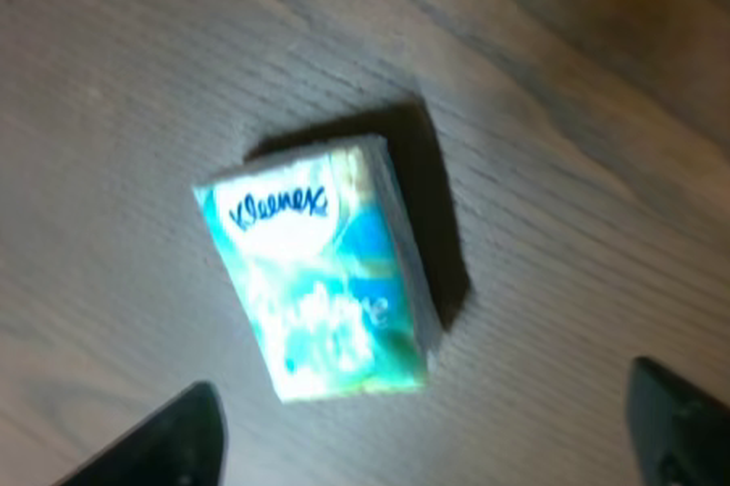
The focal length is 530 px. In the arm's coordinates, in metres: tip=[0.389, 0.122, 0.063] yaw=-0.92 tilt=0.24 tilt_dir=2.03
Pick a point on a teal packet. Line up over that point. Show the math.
Teal packet: at (304, 212)
Spot straight below the gripper: (464, 247)
Offset right in the image: about -0.039 m
Offset up in the image: about 0.018 m
Image right, in the arm's axes = (cos(yaw), sin(yaw)) = (cos(-0.92), sin(-0.92)) = (0.606, -0.796)
Image up, in the arm's axes = (-sin(yaw), cos(yaw)) = (0.796, 0.606)
Move = offset right * image right + offset up * image up = -0.039 * (0.606, -0.796) + 0.018 * (0.796, 0.606) = (-0.009, 0.042) m
Target = tip + move = (0.389, 0.122) + (-0.009, 0.042) = (0.380, 0.164) m
Length of the move = sqrt((-0.009)^2 + 0.042^2) = 0.043 m
Already lined up (within 0.02 m)? 0.043 >= 0.02, so no
